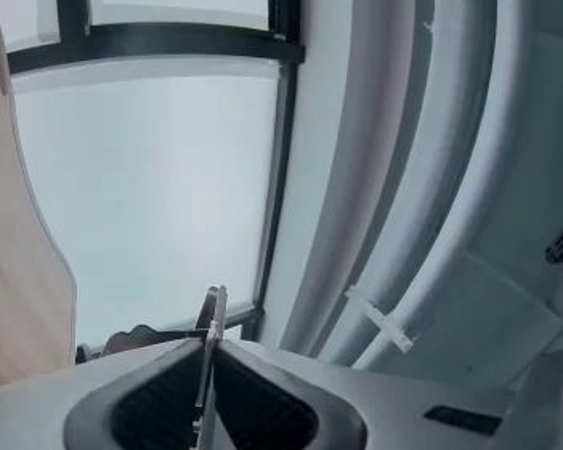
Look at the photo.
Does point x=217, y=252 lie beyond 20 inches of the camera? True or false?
True

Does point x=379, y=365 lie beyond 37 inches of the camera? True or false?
True

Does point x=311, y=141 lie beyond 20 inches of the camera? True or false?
True

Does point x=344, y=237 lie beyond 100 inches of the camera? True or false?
False

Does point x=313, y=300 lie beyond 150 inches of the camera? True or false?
False

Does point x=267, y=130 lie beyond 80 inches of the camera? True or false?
False

